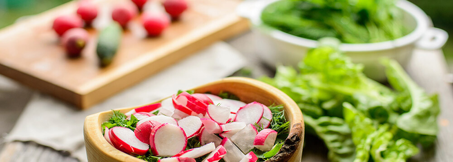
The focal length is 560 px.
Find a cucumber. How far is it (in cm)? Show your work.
Location: (108, 43)
Endpoints: (101, 66), (115, 22)
Span in the image = sqrt((115 - 101)^2 + (66 - 22)^2) = 46 px
Real span ≈ 5.1 cm
Distance = focal length * real span / span in the image = 560 * 5.1 / 46 = 62.1 cm
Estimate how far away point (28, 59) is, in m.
0.635
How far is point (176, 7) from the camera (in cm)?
71.6
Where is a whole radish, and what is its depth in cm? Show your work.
Location: (66, 23)
Endpoints: (52, 27), (81, 19)
Span in the image = sqrt((81 - 52)^2 + (27 - 19)^2) = 30 px
Real span ≈ 3.6 cm
Distance = focal length * real span / span in the image = 560 * 3.6 / 30 = 67.2 cm
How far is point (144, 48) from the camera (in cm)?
66.1
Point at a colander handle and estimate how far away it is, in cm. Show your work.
Location: (432, 39)
Endpoints: (416, 46), (447, 33)
Span in the image = sqrt((447 - 416)^2 + (46 - 33)^2) = 34 px
Real span ≈ 3.7 cm
Distance = focal length * real span / span in the image = 560 * 3.7 / 34 = 60.9 cm
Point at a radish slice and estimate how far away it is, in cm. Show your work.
Location: (127, 141)
Endpoints: (109, 130), (146, 152)
Span in the image = sqrt((146 - 109)^2 + (152 - 130)^2) = 43 px
Real span ≈ 3.2 cm
Distance = focal length * real span / span in the image = 560 * 3.2 / 43 = 41.7 cm
